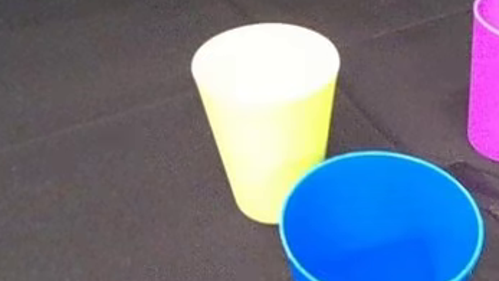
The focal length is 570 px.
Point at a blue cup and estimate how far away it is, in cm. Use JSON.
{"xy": [380, 229], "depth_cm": 22.2}
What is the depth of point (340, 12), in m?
0.454
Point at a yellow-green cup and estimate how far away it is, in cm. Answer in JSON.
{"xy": [265, 77], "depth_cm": 27.4}
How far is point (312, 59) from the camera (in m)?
0.262
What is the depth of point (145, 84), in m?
0.375
